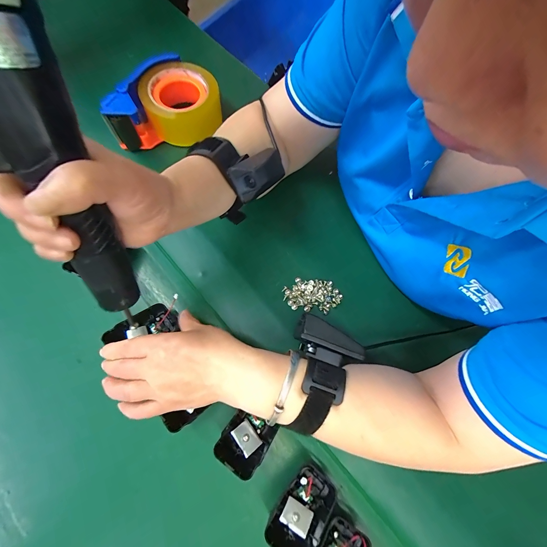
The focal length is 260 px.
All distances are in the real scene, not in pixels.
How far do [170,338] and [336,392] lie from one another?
0.148 meters

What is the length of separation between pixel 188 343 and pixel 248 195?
5.51 inches

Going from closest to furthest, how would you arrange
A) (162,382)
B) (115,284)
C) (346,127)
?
(115,284), (162,382), (346,127)

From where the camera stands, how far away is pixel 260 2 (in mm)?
856

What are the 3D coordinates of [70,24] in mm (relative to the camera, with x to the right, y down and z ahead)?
(-348, -426, 444)

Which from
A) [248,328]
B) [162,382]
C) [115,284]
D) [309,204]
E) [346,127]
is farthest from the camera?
[309,204]

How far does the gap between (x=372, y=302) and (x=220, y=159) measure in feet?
0.790

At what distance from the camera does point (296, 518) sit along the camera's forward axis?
24.3 cm

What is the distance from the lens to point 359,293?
326 mm

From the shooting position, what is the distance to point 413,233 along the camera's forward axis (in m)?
0.264

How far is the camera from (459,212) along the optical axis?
18.8 centimetres

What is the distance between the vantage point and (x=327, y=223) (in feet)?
1.179

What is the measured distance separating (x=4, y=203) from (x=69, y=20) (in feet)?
1.745

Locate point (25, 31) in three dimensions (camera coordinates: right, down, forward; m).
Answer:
(-0.099, -0.097, 0.104)

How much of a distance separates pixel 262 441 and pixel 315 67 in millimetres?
368

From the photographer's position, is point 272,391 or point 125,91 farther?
point 125,91

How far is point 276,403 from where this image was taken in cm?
21.0

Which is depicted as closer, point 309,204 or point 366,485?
point 366,485

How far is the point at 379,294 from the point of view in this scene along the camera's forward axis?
0.330m

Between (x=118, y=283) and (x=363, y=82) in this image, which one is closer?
(x=118, y=283)

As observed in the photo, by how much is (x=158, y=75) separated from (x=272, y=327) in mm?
377

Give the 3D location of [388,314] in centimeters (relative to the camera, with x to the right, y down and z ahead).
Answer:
(14.4, 5.2, 32.5)

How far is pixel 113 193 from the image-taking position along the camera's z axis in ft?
0.487
